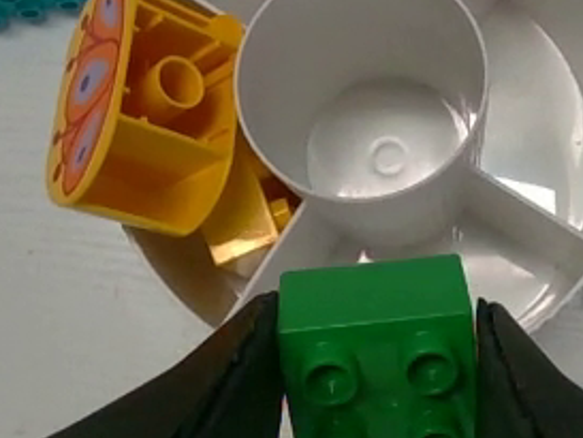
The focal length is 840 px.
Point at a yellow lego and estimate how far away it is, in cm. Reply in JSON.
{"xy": [144, 139], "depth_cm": 19.3}
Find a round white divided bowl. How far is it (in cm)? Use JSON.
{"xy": [517, 124], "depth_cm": 29.9}
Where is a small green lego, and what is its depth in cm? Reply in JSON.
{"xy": [376, 334], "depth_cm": 13.4}
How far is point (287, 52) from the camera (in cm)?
22.8
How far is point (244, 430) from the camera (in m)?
0.107
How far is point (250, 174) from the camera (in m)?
0.222
